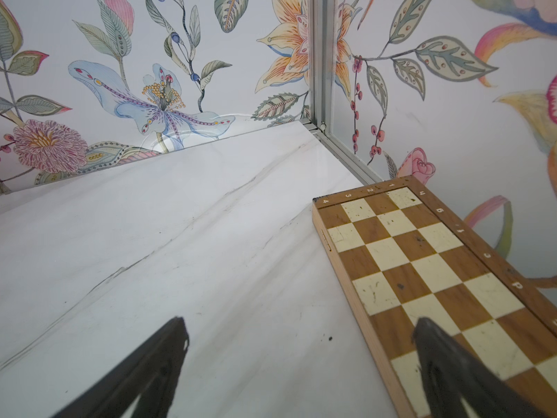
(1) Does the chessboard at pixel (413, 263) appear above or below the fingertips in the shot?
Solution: above
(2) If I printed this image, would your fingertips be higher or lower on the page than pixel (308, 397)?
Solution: higher
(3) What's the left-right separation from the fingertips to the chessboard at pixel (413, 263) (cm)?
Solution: 9.1 right
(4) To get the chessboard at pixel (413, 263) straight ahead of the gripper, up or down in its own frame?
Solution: down
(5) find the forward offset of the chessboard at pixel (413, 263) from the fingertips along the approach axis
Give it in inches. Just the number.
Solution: 3.3
